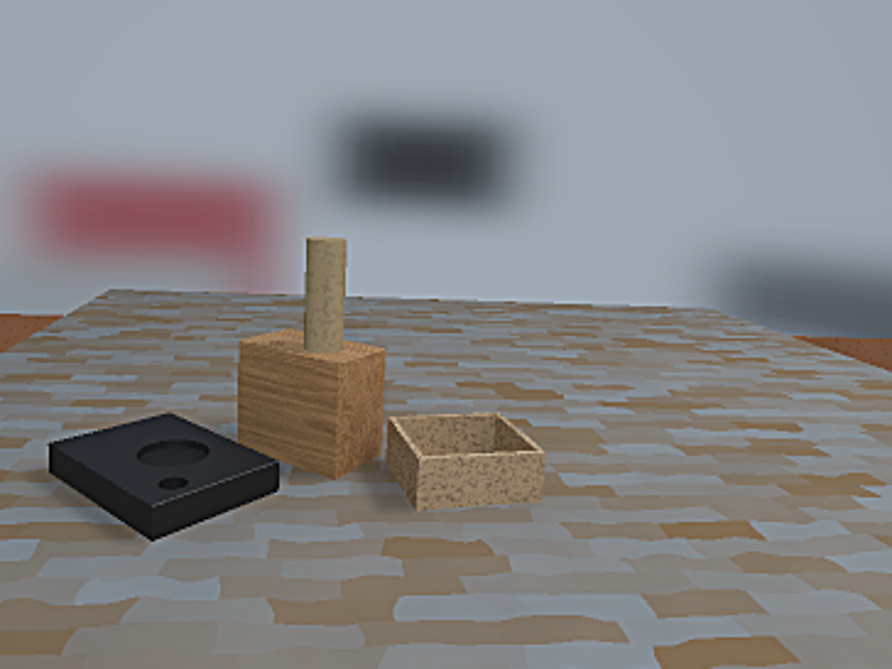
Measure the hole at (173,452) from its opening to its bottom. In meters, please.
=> 0.004
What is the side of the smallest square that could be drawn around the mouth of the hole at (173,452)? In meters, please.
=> 0.035
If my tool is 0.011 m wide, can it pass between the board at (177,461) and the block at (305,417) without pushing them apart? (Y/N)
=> Y.
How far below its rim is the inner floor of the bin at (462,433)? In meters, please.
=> 0.023
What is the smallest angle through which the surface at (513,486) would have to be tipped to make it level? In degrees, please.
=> 90
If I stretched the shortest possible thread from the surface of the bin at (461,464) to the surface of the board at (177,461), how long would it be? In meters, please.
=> 0.063
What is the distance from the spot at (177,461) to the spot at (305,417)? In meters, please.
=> 0.068
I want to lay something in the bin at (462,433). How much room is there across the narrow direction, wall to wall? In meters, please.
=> 0.054
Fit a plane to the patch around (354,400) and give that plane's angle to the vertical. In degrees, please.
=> 0
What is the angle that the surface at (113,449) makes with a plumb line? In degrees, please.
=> 90
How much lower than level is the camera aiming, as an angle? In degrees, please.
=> 13
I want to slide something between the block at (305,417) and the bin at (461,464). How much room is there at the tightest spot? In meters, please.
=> 0.007
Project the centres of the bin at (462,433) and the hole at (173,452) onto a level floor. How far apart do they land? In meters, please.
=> 0.149
